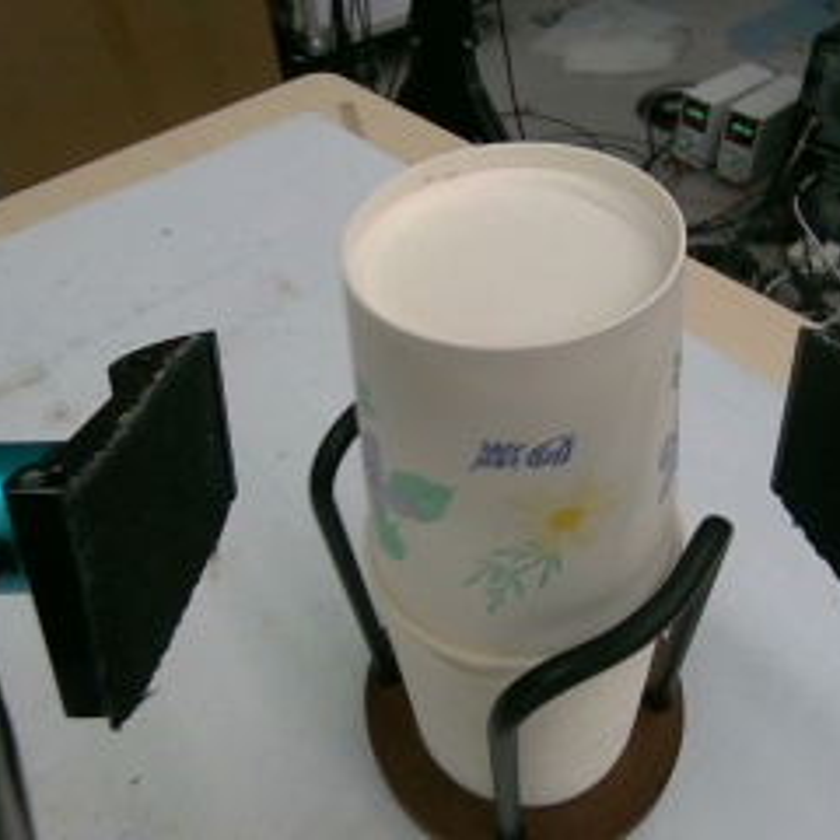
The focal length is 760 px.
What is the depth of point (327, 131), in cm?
55.0
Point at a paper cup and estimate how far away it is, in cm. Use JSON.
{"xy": [519, 243], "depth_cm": 13.0}
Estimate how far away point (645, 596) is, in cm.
15.3
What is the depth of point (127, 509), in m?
0.079
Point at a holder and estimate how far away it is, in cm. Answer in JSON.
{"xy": [610, 806], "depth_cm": 23.0}
